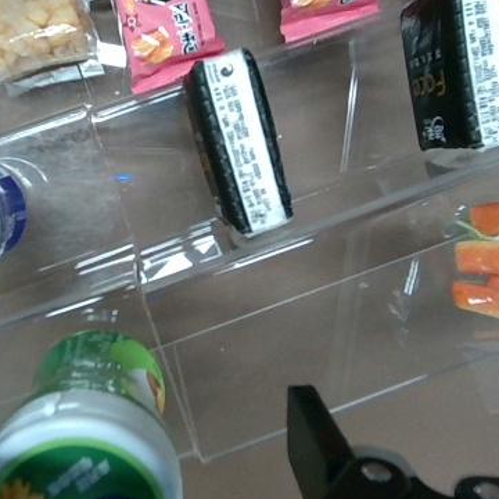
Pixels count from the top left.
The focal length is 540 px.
how to center the jaws on the gum @ (83, 458)? left or right, up or down, how much
Round it.
=> Left 1 centimeter, then down 0 centimeters.
